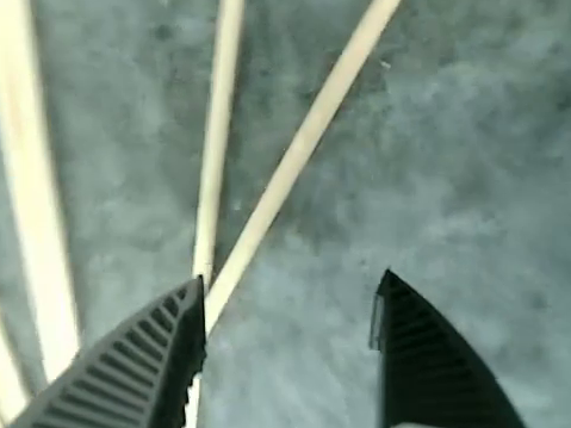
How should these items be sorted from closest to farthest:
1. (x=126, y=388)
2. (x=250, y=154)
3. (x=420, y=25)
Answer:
(x=126, y=388) < (x=420, y=25) < (x=250, y=154)

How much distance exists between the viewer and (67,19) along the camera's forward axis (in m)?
0.148

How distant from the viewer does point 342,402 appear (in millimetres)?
162

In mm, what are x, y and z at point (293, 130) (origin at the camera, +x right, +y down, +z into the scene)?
(2, -22, 139)

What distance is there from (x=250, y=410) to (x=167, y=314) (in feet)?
0.246

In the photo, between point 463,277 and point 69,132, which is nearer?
point 463,277

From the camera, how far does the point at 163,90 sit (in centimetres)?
14.6

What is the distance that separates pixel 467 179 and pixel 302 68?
49 millimetres

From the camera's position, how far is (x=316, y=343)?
6.22 inches

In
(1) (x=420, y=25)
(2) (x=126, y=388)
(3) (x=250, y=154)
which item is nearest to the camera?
(2) (x=126, y=388)

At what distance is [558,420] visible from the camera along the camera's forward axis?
0.144 metres

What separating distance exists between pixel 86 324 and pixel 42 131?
0.066 m

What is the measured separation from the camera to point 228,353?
16.8 centimetres

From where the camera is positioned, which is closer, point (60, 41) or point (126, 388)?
point (126, 388)

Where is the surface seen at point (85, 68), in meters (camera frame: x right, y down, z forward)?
(-0.057, -0.041, 0.151)

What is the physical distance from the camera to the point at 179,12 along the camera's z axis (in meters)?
0.138

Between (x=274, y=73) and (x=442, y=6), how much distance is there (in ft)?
0.137

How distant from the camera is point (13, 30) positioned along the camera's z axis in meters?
0.154

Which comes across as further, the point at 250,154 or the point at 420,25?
the point at 250,154

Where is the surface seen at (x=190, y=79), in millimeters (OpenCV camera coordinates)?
(-26, -36, 143)

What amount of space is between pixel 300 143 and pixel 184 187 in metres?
0.038

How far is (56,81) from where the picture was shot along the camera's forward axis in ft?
0.509

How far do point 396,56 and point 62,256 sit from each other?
4.82 inches
